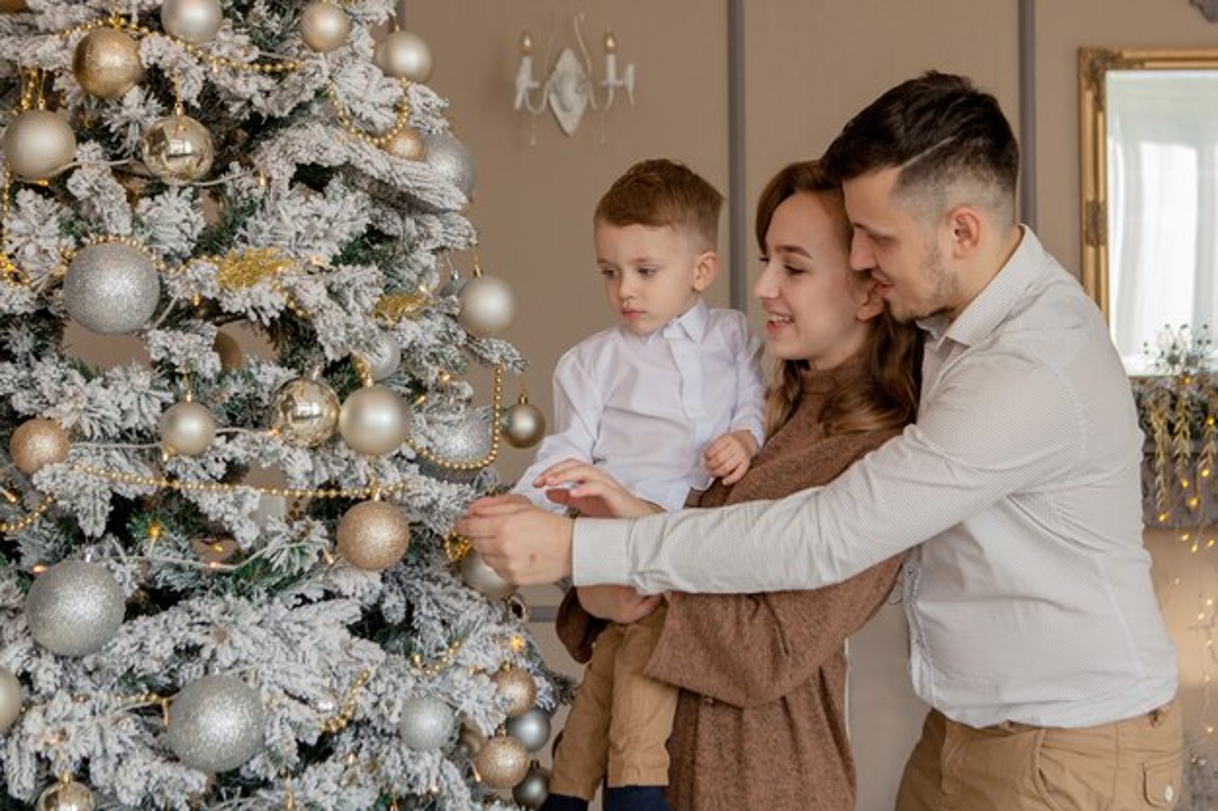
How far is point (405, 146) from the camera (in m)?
1.868
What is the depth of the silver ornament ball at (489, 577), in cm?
195.4
